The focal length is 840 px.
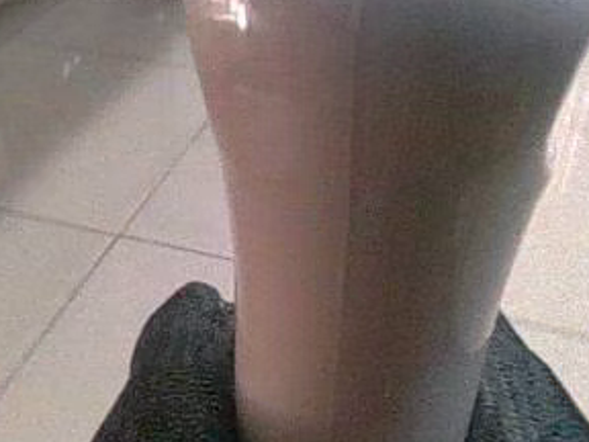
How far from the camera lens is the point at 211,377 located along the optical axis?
0.072 m

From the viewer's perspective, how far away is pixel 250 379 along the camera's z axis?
6.4cm

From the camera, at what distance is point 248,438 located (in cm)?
6.6

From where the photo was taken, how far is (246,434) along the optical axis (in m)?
0.066

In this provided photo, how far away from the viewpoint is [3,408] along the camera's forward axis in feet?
2.878

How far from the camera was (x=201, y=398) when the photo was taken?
70 millimetres

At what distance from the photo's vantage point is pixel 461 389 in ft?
0.209

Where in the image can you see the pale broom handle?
(397, 185)
